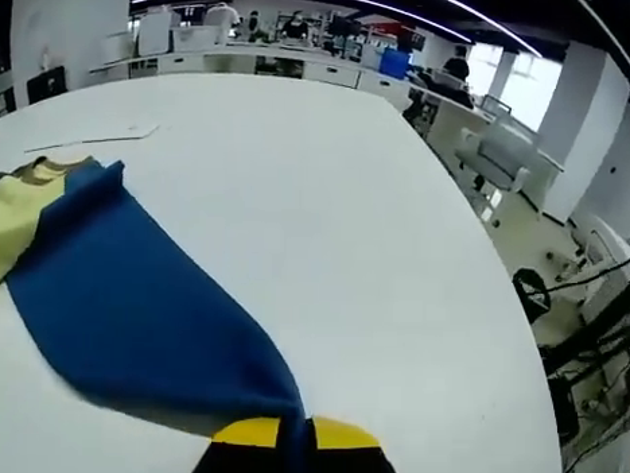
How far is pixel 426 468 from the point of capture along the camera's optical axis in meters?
0.104

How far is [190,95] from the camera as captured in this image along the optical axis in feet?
1.767

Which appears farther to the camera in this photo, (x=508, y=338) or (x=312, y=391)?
(x=508, y=338)

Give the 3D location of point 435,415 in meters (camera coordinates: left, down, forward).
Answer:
(-0.073, 0.099, 0.130)

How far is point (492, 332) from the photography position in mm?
187

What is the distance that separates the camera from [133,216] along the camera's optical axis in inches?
7.73

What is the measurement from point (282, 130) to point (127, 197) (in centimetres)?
25.8

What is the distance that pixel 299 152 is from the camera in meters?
0.349

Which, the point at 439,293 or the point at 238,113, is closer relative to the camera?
the point at 439,293

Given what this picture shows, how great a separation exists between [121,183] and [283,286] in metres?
0.183

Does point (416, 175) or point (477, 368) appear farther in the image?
point (416, 175)

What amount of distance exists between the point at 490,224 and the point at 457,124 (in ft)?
3.620

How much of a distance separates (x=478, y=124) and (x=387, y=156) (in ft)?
8.237

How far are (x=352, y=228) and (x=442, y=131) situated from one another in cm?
316.3

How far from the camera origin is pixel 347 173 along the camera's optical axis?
1.078 ft

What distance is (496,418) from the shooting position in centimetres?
13.1

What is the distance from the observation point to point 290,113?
483 millimetres

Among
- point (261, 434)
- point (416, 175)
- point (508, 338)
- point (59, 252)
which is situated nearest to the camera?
point (261, 434)

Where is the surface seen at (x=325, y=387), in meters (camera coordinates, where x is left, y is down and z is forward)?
(-0.006, 0.078, 0.134)

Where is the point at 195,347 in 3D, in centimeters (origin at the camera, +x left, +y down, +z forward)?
(5.9, 5.3, 12.4)

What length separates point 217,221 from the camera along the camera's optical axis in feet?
0.715

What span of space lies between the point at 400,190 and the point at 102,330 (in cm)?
31.6

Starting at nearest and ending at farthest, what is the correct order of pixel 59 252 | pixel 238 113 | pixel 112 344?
pixel 112 344 → pixel 59 252 → pixel 238 113
